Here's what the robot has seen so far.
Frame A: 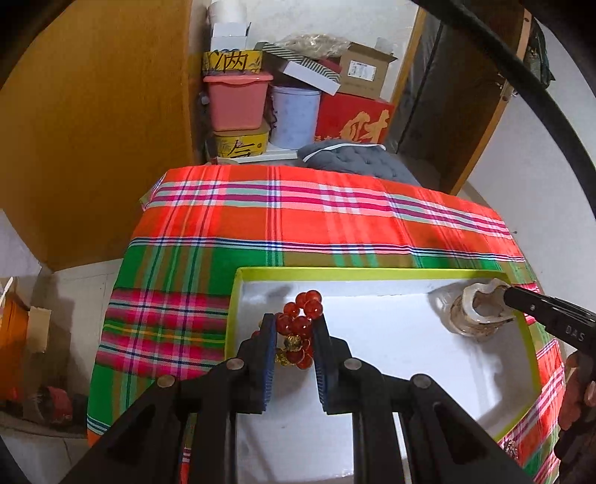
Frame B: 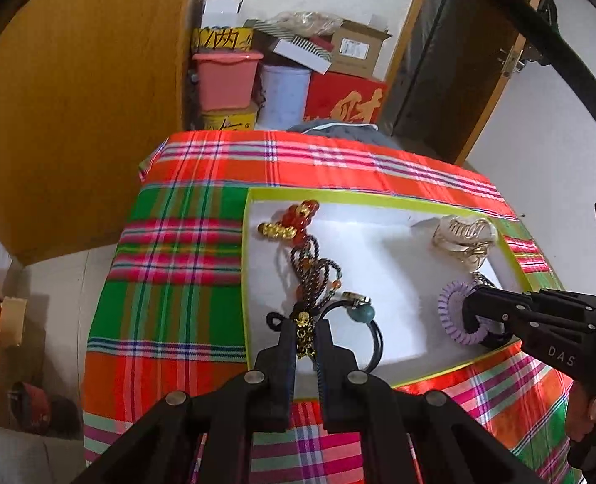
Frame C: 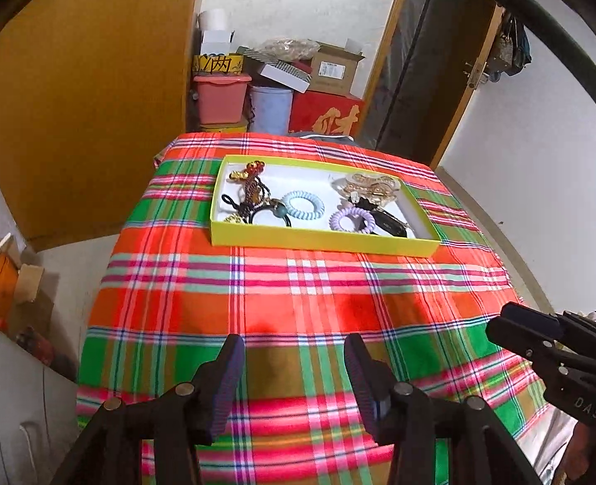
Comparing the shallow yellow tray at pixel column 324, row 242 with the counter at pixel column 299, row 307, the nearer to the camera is the counter.
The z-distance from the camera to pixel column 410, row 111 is 172.8 centimeters.
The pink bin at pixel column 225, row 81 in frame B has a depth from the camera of 66.3 centimeters.
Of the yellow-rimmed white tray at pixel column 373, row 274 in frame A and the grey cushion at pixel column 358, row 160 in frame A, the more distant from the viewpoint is the grey cushion.
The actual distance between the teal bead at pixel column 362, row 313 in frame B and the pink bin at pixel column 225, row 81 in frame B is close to 79.8 centimeters.
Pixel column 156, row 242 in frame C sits 24.2 centimeters from the camera.
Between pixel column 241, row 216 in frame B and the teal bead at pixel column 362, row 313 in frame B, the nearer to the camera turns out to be the teal bead at pixel column 362, row 313 in frame B.
